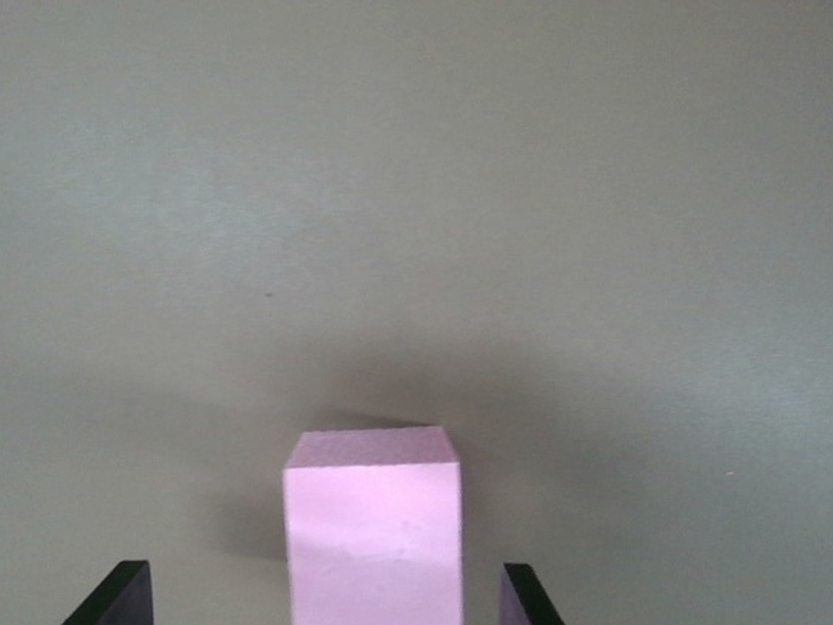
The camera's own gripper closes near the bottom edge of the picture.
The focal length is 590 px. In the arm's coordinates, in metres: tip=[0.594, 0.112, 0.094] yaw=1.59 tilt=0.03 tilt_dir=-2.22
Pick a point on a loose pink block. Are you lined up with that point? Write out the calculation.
Loose pink block: at (373, 534)
Where the gripper would land: (335, 544)
Offset right in the image ≈ 0.013 m
Offset up in the image ≈ 0.004 m
Image right, in the arm's axes = (cos(yaw), sin(yaw)) = (cos(1.59), sin(1.59)) = (-0.019, 1.000)
Image up, in the arm's axes = (-sin(yaw), cos(yaw)) = (-1.000, -0.019)
Move = offset right × image right + offset up × image up = 0.013 × (-0.019, 1.000) + 0.004 × (-1.000, -0.019) = (-0.004, 0.013) m
New position = tip + move = (0.594, 0.112) + (-0.004, 0.013) = (0.590, 0.125) m
Length of the move = √((-0.004)² + 0.013²) = 0.014 m
Lined up (within 0.02 m)? 0.014 < 0.02, so yes
